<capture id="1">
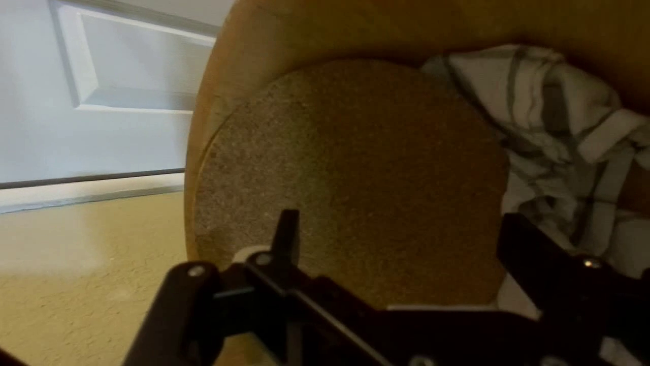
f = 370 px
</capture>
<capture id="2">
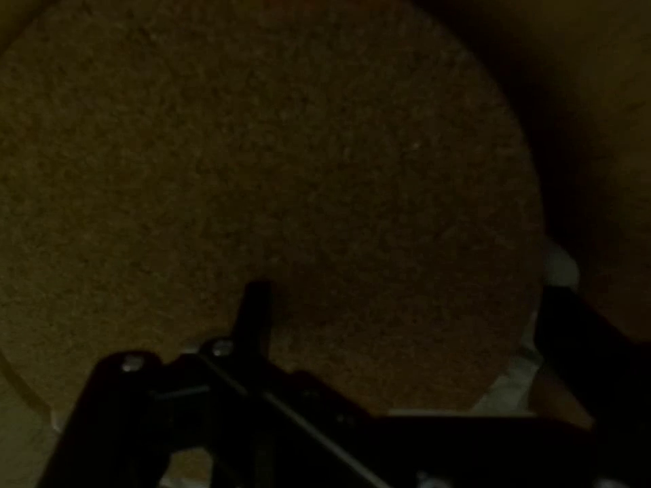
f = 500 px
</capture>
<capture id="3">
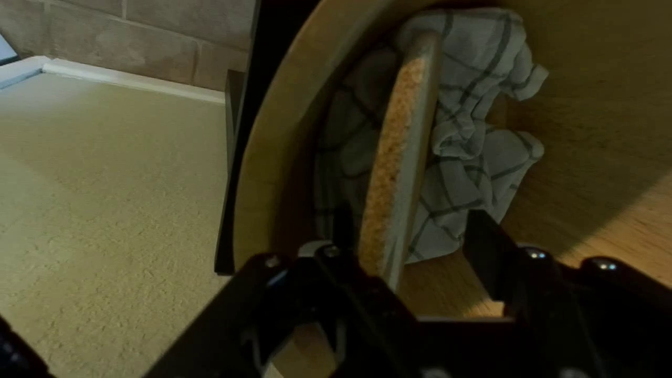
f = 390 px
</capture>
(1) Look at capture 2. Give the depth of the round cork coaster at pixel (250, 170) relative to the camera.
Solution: approx. 14.7 cm
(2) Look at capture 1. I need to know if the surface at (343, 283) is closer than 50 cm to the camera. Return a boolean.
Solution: true
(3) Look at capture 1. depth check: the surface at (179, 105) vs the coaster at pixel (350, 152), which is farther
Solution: the surface at (179, 105)
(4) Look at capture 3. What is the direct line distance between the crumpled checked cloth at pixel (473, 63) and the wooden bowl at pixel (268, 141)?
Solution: approx. 15.5 cm
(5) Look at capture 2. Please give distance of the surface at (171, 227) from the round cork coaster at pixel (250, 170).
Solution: approx. 3.1 cm
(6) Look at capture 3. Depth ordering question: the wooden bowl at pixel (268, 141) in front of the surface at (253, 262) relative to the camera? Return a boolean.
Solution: false
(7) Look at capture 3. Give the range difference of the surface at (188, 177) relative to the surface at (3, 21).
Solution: approx. -26.7 cm
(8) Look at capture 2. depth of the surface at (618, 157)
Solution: approx. 14.3 cm
